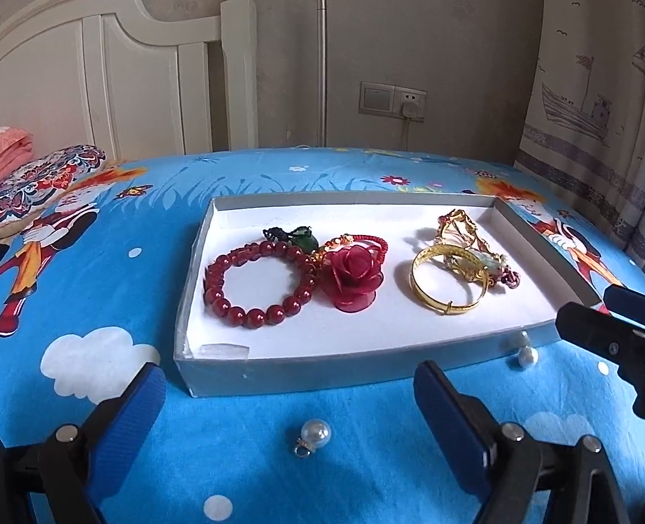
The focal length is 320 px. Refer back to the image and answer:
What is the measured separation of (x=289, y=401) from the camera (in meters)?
0.149

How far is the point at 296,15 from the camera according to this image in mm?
628

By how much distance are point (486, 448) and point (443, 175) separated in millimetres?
445

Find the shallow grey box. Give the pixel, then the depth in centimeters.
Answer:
[396,358], 14.6 centimeters

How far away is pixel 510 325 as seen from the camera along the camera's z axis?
0.652 ft

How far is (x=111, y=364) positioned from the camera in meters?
0.152

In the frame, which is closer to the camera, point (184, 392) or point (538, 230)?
point (184, 392)

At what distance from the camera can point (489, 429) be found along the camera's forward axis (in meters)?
0.070

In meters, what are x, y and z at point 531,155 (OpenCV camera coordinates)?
(0.447, -0.227, 0.554)

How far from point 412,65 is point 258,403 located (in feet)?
2.736

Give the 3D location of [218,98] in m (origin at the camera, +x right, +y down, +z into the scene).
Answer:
(-0.254, -0.423, 0.719)

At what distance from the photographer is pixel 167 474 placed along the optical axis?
0.356 ft

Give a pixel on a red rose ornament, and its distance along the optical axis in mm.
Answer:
(352,277), 199 mm

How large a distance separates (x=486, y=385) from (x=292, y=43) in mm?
815

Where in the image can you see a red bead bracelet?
[257,282]

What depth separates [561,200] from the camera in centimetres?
46.1

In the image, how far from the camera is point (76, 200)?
0.314 meters

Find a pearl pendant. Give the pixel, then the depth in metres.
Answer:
(313, 435), 0.126 metres

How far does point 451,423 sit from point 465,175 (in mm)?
463

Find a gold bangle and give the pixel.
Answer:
(448, 279)

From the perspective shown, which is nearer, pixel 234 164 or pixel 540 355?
pixel 540 355

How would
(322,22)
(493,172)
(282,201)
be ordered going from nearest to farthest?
(282,201) → (493,172) → (322,22)
